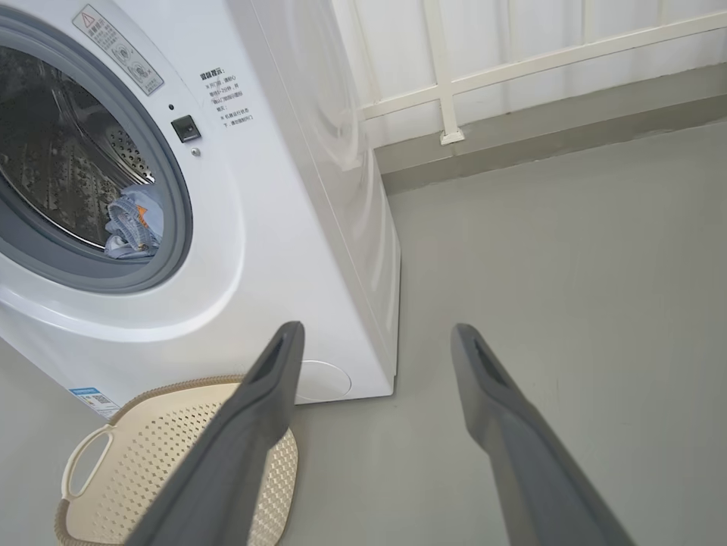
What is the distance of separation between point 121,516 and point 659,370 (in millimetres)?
748

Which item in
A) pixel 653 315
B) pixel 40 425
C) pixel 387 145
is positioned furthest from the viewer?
pixel 387 145

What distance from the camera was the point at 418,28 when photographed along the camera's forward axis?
930 millimetres

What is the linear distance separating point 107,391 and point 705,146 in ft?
4.31

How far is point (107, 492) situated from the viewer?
1.638 feet

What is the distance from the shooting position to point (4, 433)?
2.599 ft

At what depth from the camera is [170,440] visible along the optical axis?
0.58 m

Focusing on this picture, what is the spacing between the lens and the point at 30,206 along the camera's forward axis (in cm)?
50.6

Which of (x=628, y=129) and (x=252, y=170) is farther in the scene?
(x=628, y=129)

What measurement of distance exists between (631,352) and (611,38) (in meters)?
0.86

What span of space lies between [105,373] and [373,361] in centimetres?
43.7

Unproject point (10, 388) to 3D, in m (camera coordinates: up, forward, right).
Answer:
(-0.294, 0.906, -0.897)

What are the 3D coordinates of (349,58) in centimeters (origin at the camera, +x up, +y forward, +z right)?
(57.2, 97.5, -3.7)

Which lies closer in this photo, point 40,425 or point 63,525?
point 63,525

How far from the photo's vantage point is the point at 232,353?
0.52m

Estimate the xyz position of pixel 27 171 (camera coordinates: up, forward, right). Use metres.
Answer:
(0.150, 0.525, -0.493)

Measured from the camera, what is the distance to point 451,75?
0.98 meters

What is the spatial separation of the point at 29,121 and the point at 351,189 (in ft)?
1.67

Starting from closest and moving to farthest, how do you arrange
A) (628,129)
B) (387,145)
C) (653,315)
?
(653,315)
(628,129)
(387,145)

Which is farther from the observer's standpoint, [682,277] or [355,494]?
[682,277]

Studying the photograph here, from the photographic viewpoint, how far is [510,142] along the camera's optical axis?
960 mm

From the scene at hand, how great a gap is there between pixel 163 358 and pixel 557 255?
0.69 metres

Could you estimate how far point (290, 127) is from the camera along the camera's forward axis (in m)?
0.34
